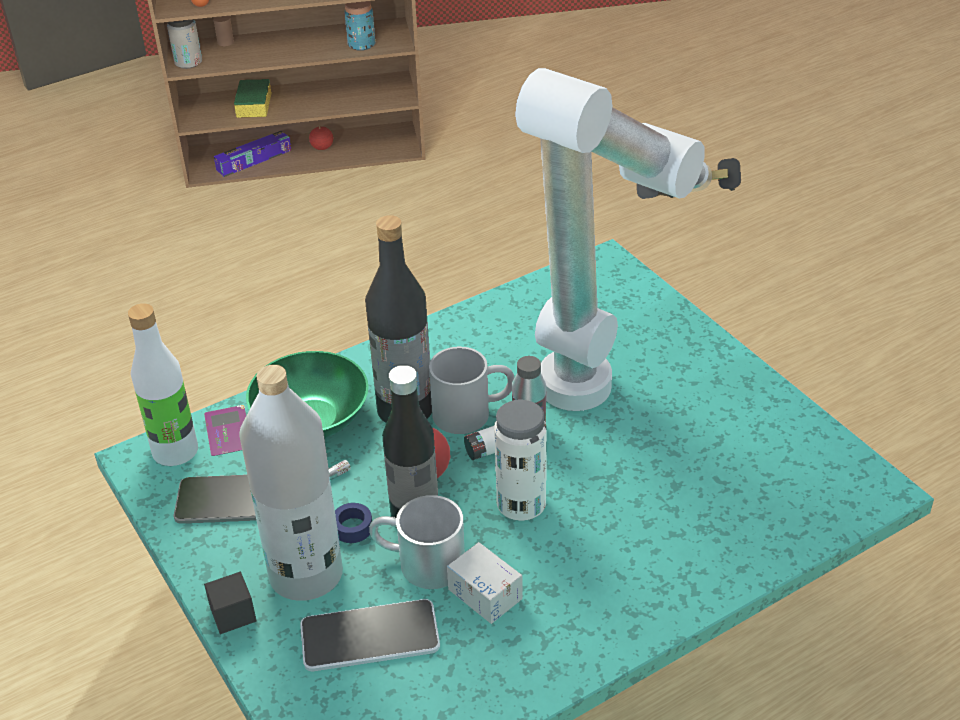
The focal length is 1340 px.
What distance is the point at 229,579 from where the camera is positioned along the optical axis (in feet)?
4.99

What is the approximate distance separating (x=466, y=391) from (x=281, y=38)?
1809 millimetres

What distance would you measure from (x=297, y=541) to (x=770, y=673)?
40.21 inches

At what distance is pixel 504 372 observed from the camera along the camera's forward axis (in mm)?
1738

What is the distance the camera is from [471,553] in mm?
1540

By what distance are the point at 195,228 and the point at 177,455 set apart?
1558 millimetres

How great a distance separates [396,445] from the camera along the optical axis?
1.53 metres

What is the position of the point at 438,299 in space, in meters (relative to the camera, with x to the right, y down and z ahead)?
(-0.091, -0.133, 2.949)

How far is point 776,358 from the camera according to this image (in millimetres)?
2769

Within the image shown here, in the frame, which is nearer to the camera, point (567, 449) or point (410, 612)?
point (410, 612)

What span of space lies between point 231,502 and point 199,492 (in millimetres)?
46

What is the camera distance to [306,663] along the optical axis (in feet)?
4.83

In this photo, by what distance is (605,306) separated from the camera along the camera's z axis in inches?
76.46

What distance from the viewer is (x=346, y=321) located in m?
2.90

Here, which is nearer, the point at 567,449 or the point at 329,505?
the point at 329,505

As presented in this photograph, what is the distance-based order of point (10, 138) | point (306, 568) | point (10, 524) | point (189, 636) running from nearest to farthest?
1. point (306, 568)
2. point (189, 636)
3. point (10, 524)
4. point (10, 138)

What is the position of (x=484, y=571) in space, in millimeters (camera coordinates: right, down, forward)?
(5, 240, 1519)
